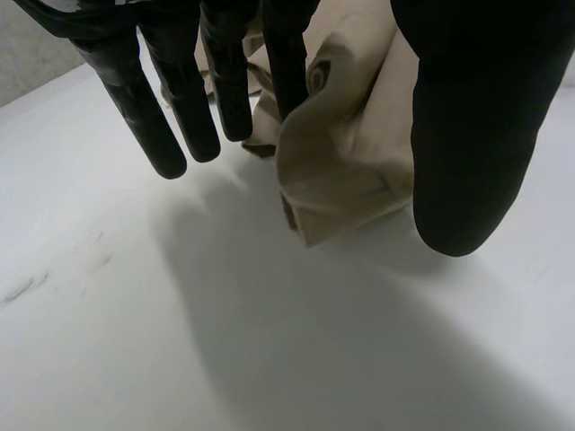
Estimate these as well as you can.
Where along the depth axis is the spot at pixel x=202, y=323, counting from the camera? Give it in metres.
About 0.136 m from the camera.
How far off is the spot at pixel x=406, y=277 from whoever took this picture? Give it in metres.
Depth: 0.127 m.
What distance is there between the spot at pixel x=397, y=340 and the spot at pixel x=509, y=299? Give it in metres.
approx 0.039 m
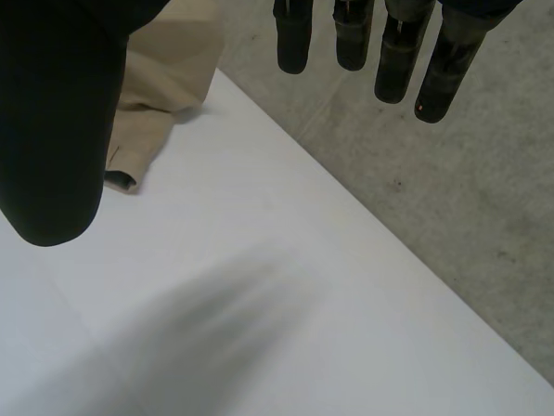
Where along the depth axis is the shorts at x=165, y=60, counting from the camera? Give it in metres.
About 0.456 m from the camera.
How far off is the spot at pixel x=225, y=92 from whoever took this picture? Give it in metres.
Depth: 0.720 m.
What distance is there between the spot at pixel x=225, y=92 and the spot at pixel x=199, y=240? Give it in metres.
approx 0.456 m
